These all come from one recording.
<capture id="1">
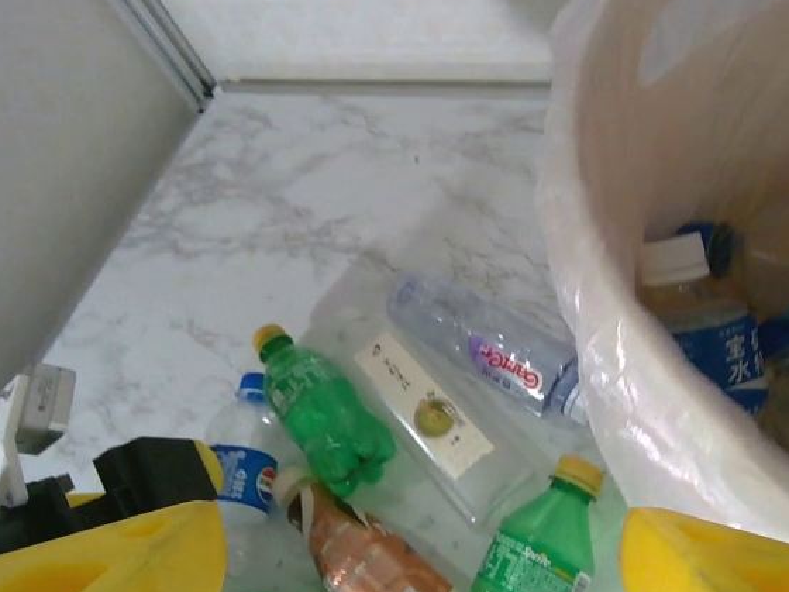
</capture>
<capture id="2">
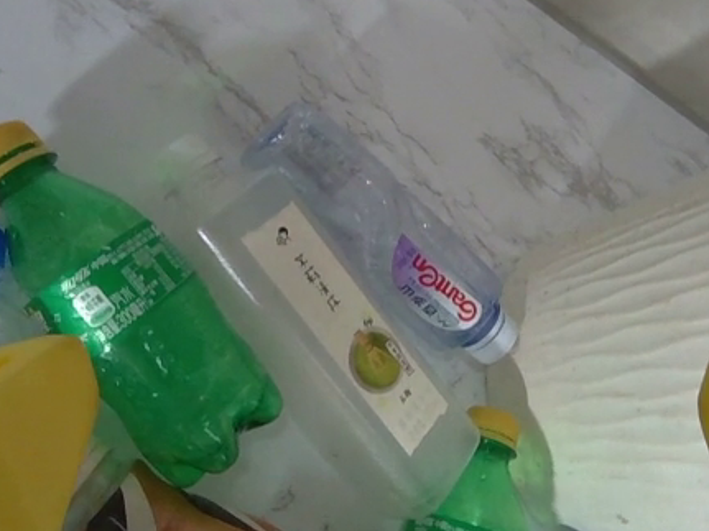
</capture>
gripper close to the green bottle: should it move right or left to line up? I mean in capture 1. Right.
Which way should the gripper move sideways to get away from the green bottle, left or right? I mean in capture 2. Right.
